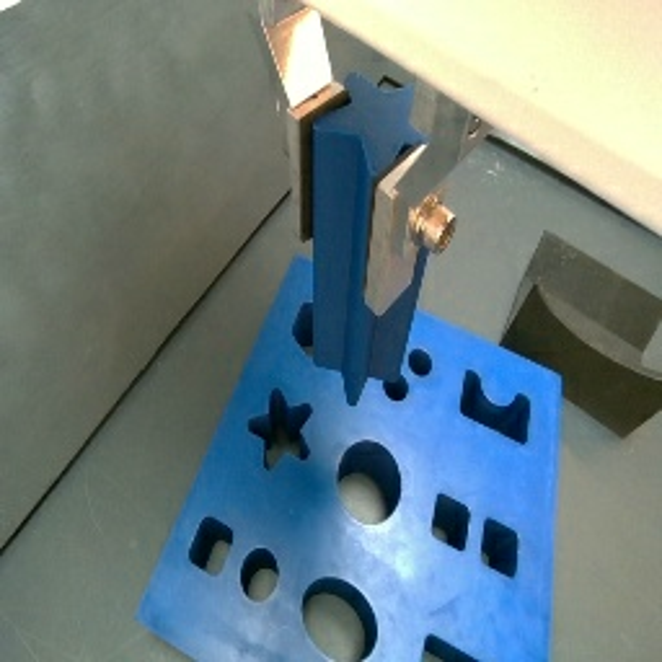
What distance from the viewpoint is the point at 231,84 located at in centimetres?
39.6

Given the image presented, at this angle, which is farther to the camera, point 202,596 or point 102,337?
point 102,337

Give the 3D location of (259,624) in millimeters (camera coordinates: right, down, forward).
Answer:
(-36, 125, 231)

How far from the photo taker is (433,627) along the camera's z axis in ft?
0.77

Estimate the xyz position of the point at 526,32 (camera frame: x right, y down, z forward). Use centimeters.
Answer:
(3.3, -3.7, 6.5)

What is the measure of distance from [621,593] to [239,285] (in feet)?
1.20

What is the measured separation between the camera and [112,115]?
0.33 metres

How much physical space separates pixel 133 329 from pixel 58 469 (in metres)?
0.10

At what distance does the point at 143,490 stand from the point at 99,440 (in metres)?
0.05

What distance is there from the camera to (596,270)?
38.9 cm

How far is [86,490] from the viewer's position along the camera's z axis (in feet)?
1.00

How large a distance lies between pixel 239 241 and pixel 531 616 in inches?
13.06

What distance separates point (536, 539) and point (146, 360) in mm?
314

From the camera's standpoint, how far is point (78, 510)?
29.8 cm

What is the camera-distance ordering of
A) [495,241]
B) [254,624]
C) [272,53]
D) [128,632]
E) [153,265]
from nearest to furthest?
[272,53]
[254,624]
[128,632]
[153,265]
[495,241]

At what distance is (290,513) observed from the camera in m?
0.26

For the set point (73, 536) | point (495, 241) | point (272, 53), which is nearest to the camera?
point (272, 53)

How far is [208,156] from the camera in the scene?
15.01 inches

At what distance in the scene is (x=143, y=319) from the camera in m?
0.34

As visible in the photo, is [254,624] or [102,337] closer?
[254,624]

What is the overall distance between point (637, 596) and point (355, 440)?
22.8 cm

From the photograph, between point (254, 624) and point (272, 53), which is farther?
point (254, 624)

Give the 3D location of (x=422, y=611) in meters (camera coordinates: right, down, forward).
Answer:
(0.059, 0.124, 0.239)
